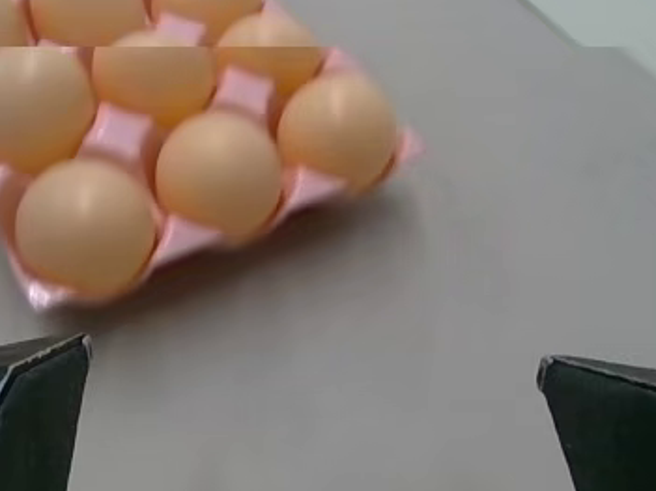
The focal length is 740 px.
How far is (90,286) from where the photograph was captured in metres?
0.199

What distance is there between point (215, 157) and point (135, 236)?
0.109 ft

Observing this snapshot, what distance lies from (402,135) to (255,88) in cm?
5.2

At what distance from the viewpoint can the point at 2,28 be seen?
0.241 meters

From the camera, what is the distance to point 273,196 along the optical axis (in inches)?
8.79

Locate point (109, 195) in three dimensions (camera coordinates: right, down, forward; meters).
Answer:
(-0.060, -0.014, 0.200)

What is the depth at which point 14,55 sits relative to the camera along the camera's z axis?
8.79 inches

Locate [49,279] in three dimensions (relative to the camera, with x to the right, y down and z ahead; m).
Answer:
(-0.076, 0.009, 0.197)

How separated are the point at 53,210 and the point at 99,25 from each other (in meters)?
0.089

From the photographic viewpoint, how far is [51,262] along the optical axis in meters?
0.195

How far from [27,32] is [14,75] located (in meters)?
0.042

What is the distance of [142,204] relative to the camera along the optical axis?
206mm

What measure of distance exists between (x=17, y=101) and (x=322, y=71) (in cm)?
10.4

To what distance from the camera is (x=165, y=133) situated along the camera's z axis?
0.238 m

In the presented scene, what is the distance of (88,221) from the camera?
19.5 centimetres

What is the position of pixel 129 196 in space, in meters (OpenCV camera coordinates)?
(-0.055, -0.013, 0.203)

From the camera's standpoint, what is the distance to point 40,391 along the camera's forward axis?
75mm
